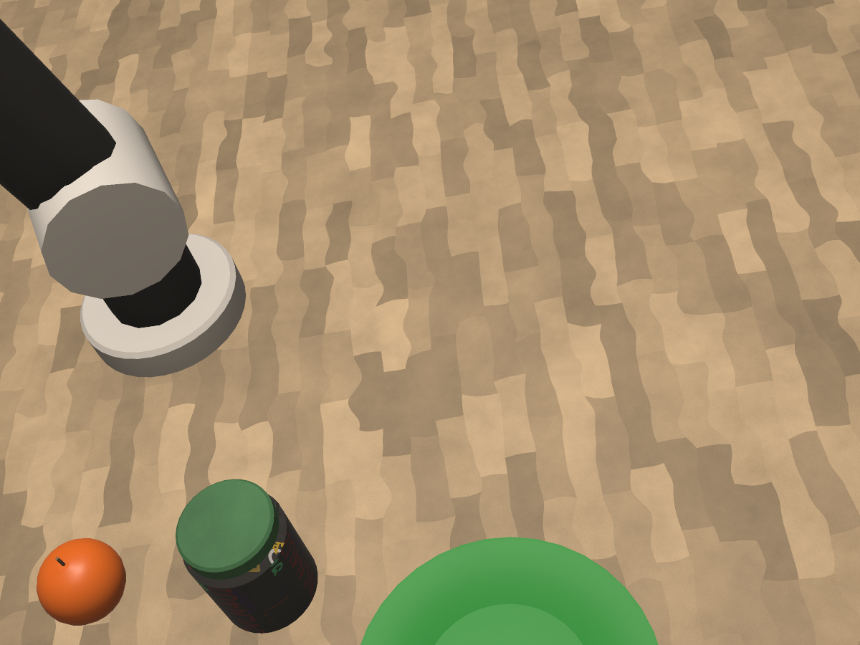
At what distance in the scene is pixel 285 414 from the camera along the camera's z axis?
82.9 centimetres

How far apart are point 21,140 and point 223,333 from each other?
9.71 inches

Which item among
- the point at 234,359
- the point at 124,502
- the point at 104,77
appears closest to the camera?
the point at 124,502

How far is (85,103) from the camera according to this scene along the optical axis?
2.648ft

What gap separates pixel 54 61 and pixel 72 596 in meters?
0.746

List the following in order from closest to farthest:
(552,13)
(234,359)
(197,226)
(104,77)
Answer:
(234,359)
(197,226)
(552,13)
(104,77)

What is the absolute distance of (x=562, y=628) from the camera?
672mm

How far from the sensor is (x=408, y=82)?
3.498 ft

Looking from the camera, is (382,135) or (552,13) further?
(552,13)

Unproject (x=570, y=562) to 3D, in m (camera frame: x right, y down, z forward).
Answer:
(0.095, 0.163, 0.688)

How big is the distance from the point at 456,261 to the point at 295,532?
0.305 metres

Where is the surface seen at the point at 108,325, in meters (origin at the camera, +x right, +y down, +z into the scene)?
(-0.279, 0.003, 0.879)

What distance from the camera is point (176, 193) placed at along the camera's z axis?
3.365 feet

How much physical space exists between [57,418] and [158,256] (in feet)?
0.613

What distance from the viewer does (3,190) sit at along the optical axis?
1.081 meters

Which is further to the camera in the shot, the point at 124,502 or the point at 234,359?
the point at 234,359

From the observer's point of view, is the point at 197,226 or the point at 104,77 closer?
the point at 197,226

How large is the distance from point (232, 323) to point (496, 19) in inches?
18.35

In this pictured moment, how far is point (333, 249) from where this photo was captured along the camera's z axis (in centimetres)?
93.5

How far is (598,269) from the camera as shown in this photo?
86.2cm

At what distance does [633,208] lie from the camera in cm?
89.7

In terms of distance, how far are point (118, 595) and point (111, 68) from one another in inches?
27.13

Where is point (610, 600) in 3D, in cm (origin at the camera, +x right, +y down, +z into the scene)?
(11.9, 18.3, 66.7)
